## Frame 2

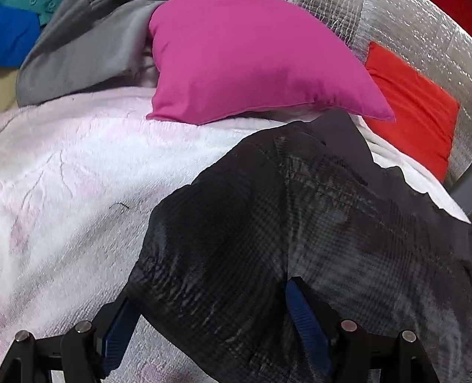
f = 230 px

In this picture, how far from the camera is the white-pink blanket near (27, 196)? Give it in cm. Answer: Roughly 15.6 cm.
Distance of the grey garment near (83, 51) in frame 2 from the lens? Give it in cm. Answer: Roughly 30.4 cm.
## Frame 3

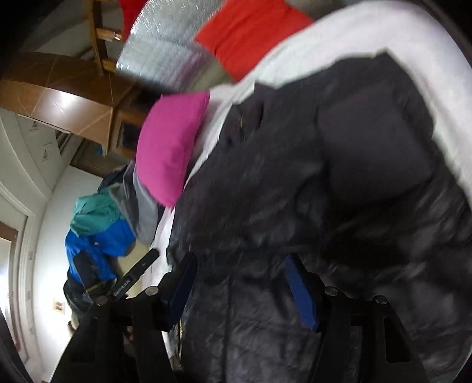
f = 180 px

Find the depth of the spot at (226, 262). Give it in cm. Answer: Roughly 23.1 cm.
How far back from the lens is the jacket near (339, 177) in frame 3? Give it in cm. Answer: Roughly 12.9 cm.
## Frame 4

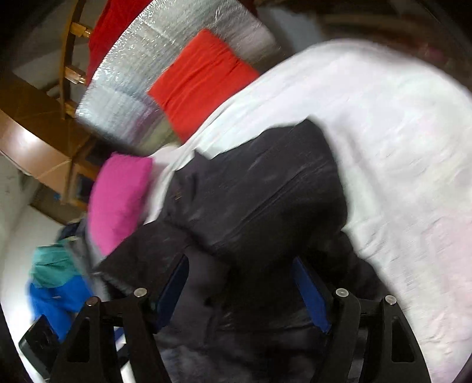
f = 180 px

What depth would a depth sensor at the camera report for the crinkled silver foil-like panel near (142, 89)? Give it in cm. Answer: Roughly 65.0 cm.
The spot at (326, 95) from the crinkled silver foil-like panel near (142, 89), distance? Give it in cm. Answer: Roughly 84.7 cm.
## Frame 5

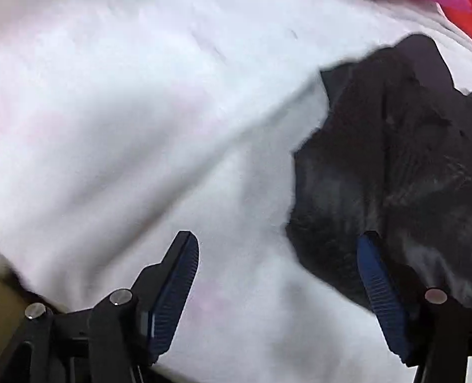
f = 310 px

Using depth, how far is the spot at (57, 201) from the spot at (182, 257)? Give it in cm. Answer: Roughly 14.4 cm.
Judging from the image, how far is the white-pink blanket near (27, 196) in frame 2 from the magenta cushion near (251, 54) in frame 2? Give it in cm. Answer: Roughly 30.5 cm.
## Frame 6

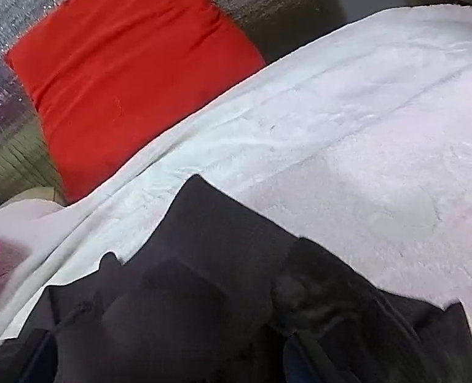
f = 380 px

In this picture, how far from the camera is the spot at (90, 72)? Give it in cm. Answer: Roughly 58.7 cm.
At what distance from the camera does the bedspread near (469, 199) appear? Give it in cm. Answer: Roughly 20.8 cm.
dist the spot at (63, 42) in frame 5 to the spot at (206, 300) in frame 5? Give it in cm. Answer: Roughly 27.0 cm.
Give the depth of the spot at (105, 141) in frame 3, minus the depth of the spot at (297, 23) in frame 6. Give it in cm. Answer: 16.2 cm.
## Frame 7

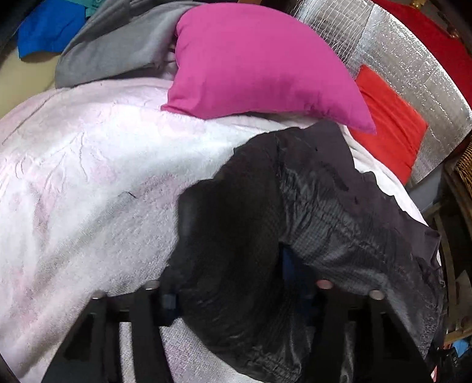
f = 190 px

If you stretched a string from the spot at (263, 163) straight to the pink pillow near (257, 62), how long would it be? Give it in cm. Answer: Roughly 17.2 cm.
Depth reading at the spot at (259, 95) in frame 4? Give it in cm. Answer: Roughly 37.6 cm.
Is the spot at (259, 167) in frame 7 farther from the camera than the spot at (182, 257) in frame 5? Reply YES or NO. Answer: YES.
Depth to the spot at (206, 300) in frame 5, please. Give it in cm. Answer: Roughly 18.8 cm.
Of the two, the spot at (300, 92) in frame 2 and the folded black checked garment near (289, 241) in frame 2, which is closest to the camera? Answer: The folded black checked garment near (289, 241) in frame 2.
